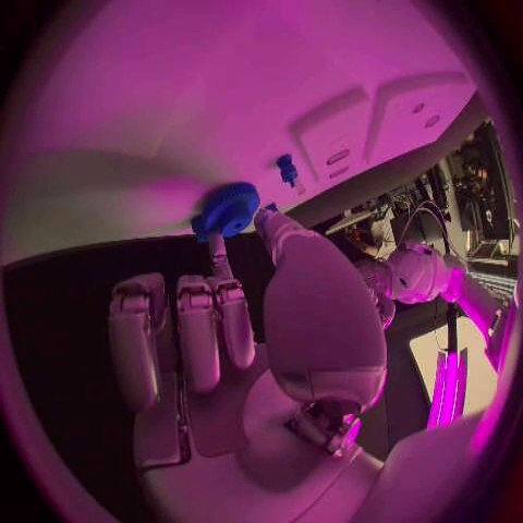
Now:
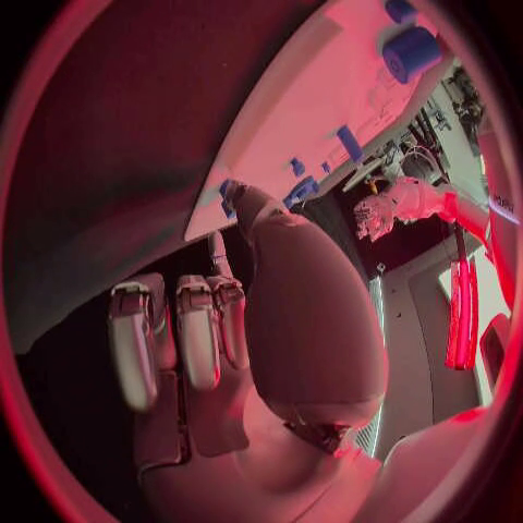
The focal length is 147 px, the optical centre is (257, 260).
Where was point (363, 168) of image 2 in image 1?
[350, 216]
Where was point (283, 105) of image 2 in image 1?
out of view
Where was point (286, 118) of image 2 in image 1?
out of view
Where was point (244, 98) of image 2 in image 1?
out of view
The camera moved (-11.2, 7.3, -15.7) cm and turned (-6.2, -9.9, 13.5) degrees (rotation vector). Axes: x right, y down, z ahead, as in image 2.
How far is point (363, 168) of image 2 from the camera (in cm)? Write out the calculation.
Match in image 1: (350, 216)
Lens distortion: too large to triangulate
Depth by eye ~ 125.1 cm
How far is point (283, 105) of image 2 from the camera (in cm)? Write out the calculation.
Match in image 1: out of view, so can't triangulate
Depth by eye ~ 6.7 cm
